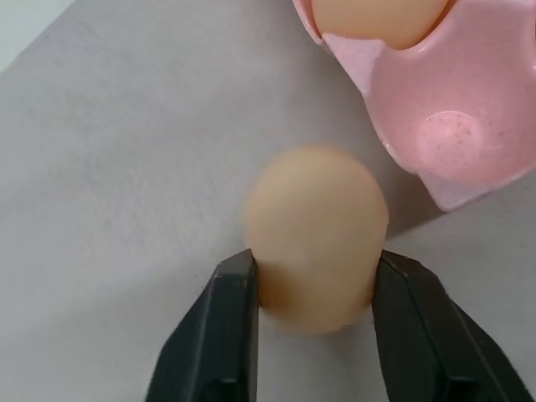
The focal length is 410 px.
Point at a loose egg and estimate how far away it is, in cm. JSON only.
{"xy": [316, 238], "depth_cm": 9.3}
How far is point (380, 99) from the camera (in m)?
0.099
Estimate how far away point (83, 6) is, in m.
0.159
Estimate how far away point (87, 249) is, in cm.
12.7
